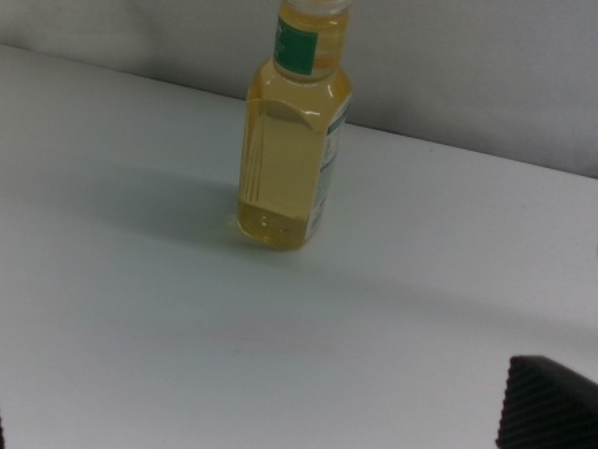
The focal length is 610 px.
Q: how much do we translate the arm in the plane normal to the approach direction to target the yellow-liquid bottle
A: 0.033 meters to the right and 0.033 meters up should do it.
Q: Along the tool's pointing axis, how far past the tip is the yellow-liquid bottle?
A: Roughly 0.269 meters ahead of the tips.
